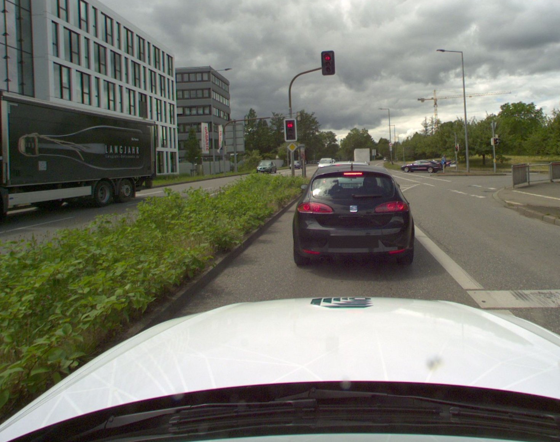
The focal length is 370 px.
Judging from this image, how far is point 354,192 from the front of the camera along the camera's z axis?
545 cm

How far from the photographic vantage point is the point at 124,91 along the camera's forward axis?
43.3m

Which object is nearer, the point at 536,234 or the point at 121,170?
the point at 536,234

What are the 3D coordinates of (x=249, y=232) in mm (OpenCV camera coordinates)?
(-514, 174, 7437)

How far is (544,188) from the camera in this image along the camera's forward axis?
14.5 meters

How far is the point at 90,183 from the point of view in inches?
548

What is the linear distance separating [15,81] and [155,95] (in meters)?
18.5

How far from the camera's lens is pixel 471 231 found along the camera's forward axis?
23.8 ft

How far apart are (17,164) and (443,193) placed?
14.5 metres

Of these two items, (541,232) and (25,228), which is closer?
(541,232)

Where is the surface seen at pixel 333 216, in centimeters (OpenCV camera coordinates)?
(74, -6, 488)

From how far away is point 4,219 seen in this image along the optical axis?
1091 cm

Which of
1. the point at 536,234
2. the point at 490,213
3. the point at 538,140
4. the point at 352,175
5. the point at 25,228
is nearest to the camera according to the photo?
the point at 352,175

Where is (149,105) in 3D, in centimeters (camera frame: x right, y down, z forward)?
(-1651, -1498, 4914)

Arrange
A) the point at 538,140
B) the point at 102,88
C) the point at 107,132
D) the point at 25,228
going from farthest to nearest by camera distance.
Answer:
1. the point at 538,140
2. the point at 102,88
3. the point at 107,132
4. the point at 25,228

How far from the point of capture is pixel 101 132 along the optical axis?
14113 mm

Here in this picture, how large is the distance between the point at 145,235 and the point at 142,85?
4680cm

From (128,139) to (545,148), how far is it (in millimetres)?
48901

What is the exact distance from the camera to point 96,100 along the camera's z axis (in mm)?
39144

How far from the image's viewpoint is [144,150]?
16.7 metres

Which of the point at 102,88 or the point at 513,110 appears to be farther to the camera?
the point at 513,110

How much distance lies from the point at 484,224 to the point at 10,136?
12.4 metres

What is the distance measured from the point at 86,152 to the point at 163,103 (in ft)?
140
